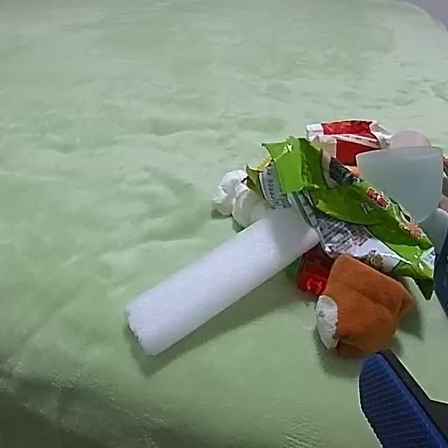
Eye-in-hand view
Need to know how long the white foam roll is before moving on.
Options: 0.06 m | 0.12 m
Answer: 0.12 m
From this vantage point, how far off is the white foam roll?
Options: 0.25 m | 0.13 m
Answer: 0.25 m
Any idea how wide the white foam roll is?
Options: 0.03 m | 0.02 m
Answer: 0.03 m
